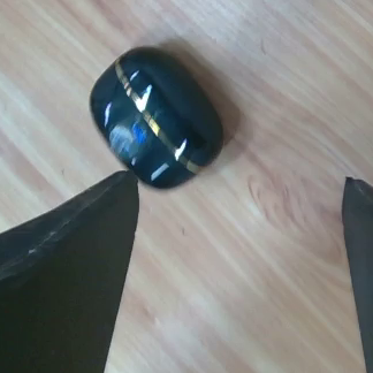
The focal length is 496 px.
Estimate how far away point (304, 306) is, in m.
0.206
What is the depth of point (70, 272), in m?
0.096
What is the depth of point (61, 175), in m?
0.238
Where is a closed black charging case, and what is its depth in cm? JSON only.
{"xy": [158, 118], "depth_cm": 17.8}
